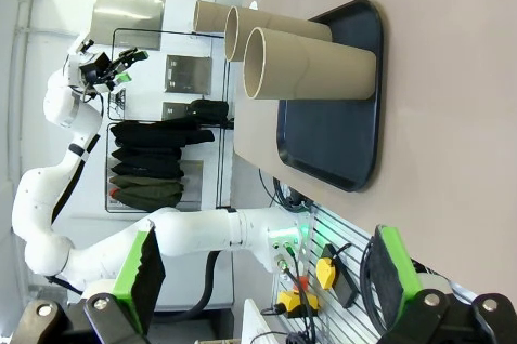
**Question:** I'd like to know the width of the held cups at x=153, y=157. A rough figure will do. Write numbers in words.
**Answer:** Not in the image.

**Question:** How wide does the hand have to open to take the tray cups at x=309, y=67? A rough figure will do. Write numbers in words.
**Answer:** Eight centimetres.

